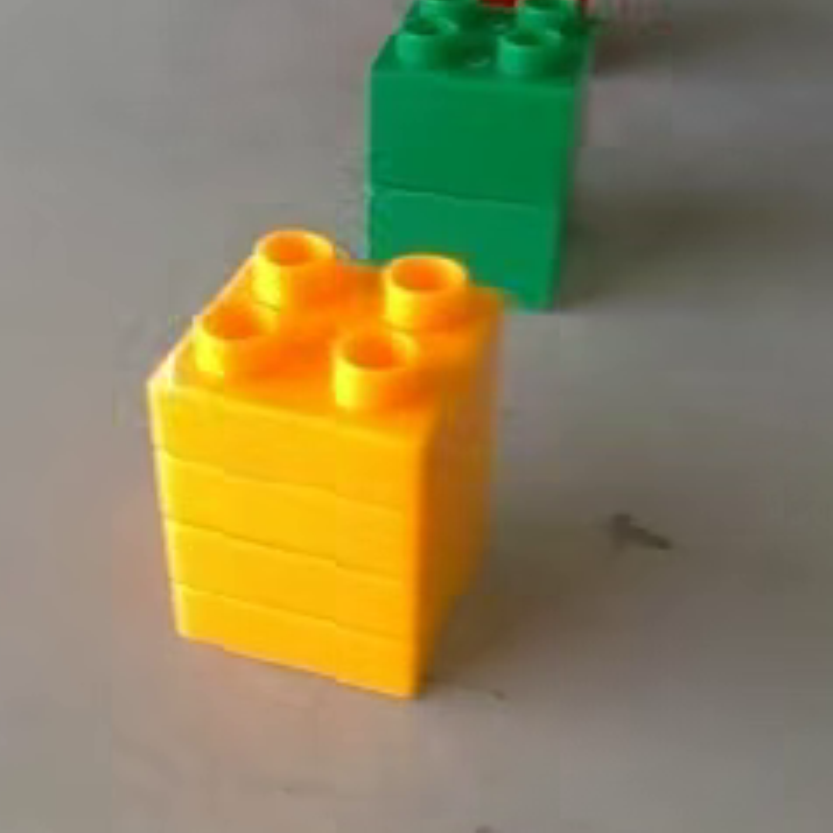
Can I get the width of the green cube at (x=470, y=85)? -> That'd be about 3.2 cm.
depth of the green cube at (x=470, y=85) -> 20.4 cm.
